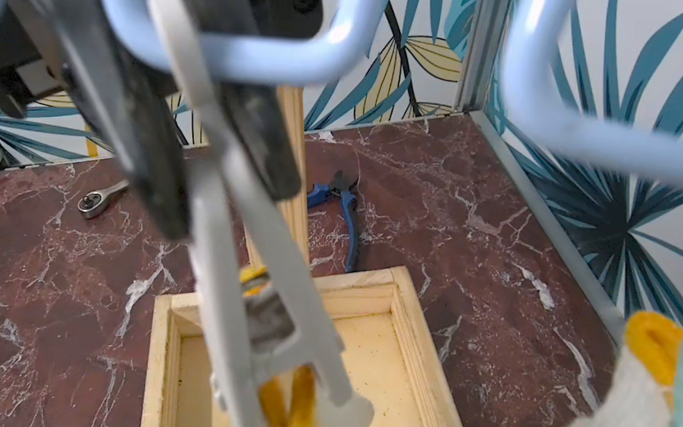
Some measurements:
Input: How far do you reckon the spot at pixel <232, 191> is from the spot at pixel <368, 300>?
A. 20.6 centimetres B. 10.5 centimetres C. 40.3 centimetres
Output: C
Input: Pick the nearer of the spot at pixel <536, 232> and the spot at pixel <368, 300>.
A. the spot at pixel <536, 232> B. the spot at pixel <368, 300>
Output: B
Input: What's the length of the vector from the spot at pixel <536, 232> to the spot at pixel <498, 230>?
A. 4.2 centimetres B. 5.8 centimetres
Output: A
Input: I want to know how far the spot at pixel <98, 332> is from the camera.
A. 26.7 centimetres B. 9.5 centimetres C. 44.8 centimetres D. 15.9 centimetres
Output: C
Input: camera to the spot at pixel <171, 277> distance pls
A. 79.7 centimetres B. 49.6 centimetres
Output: B
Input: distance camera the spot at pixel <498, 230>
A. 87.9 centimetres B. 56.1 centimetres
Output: B
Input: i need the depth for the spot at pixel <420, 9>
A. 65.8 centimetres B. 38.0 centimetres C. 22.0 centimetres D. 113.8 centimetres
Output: A
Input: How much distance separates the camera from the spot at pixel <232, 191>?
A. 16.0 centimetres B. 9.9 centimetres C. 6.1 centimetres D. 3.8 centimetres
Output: C
